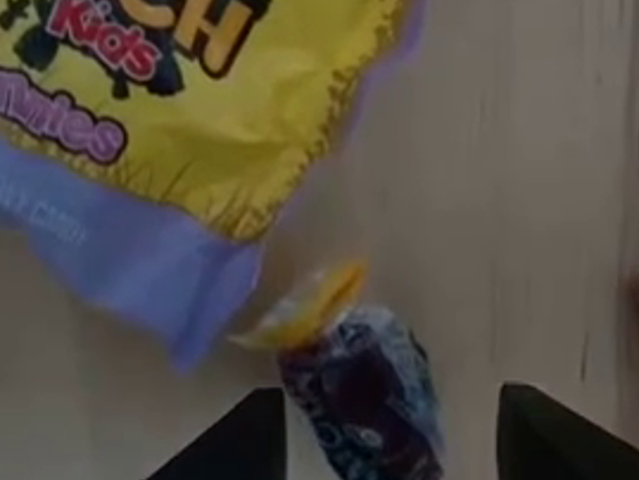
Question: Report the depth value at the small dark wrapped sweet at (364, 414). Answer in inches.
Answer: 4.2 inches

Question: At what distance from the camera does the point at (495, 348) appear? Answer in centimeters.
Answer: 11.9 centimeters

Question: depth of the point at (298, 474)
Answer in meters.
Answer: 0.119 meters

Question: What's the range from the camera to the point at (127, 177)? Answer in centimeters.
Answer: 9.5 centimeters

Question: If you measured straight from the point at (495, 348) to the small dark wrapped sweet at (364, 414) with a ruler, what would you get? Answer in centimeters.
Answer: 2.5 centimeters

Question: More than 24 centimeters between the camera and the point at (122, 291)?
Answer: no

